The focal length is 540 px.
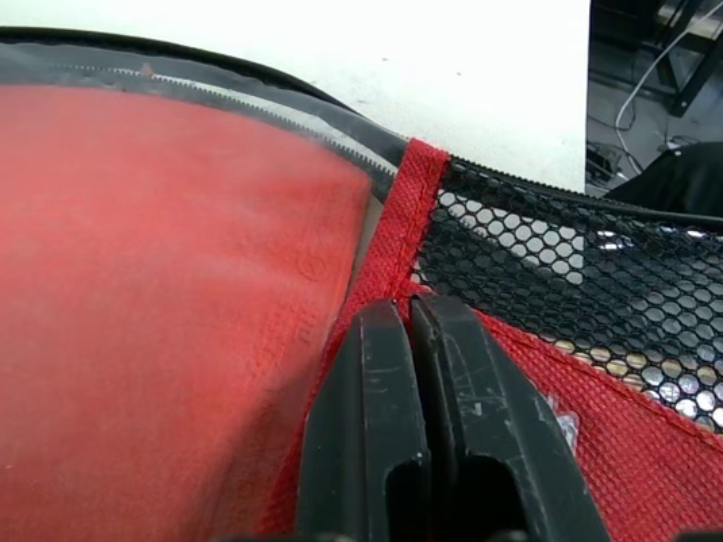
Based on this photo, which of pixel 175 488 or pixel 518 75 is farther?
pixel 518 75

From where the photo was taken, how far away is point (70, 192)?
118 mm

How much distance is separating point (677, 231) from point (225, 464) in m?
0.112

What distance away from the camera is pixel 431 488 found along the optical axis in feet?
0.208

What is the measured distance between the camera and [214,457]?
87mm

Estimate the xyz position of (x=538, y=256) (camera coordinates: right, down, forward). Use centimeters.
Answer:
(4.2, -0.3, 12.6)

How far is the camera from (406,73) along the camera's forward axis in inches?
10.26

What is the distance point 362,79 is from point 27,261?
18.0 cm

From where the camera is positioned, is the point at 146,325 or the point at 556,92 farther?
the point at 556,92

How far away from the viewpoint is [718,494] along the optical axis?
0.092m

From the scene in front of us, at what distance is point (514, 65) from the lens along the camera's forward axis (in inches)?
11.49

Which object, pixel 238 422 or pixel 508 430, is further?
pixel 238 422

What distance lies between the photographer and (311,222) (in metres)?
0.123

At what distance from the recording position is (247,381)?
0.095 metres

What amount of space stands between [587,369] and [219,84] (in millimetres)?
125

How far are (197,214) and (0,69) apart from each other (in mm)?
86

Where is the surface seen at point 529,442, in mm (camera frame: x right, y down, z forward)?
(19, 20, 62)

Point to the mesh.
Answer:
(595,266)
